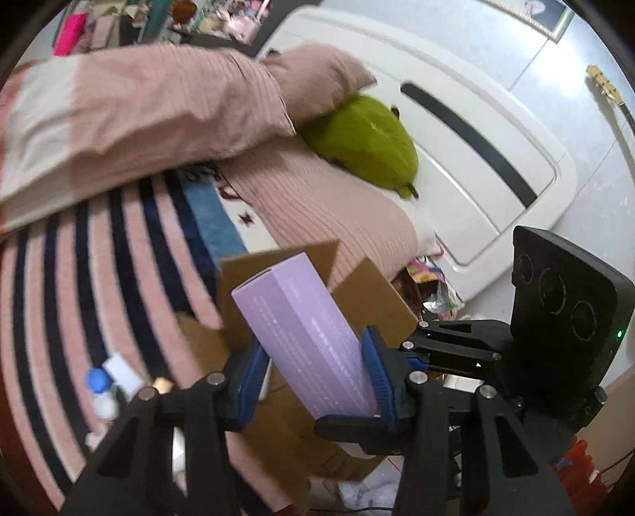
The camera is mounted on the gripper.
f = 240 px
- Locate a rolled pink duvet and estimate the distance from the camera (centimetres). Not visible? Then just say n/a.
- (139, 119), 26.0cm
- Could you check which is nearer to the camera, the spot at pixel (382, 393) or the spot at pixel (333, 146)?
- the spot at pixel (382, 393)
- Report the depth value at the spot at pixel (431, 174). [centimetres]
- ~61.5cm
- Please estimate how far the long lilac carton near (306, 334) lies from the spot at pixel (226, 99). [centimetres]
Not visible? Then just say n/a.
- ~45.6cm
